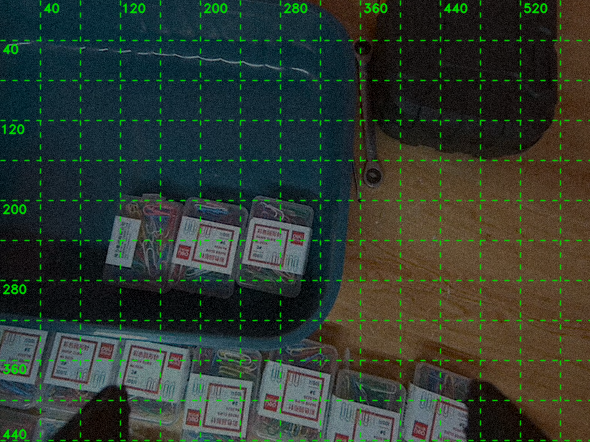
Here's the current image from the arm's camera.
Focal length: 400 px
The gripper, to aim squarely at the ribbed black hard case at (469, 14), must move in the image up.
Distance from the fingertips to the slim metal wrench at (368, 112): 302 millimeters.
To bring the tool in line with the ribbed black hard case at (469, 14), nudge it right.
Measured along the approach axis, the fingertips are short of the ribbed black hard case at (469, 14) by 285 millimeters.
